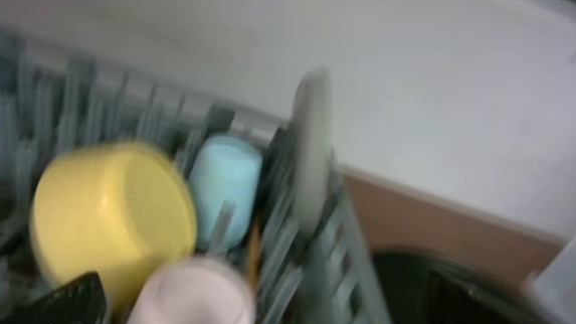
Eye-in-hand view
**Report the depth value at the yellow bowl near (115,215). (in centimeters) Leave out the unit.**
18.8

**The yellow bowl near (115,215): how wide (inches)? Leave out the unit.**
4.3

